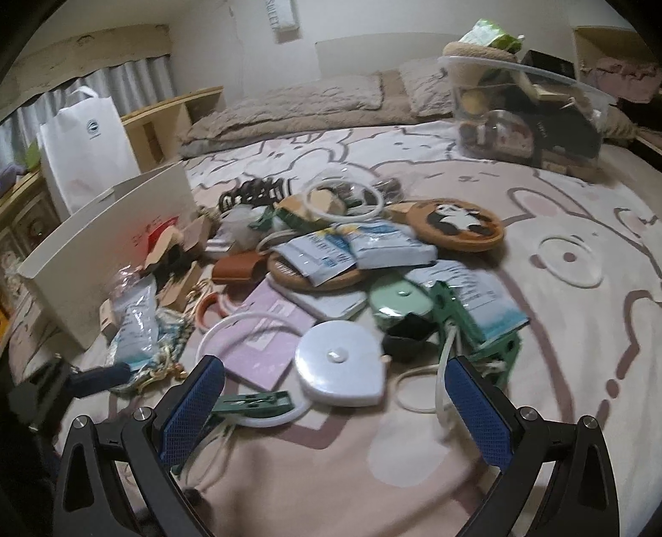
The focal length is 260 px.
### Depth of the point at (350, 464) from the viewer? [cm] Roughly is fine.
10 cm.

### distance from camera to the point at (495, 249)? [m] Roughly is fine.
0.21 m.

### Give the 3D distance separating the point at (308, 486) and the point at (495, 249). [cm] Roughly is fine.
24 cm.

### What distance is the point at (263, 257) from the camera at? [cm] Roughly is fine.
23 cm.

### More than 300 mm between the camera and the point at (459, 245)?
No.

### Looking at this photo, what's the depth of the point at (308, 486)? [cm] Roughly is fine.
9 cm.

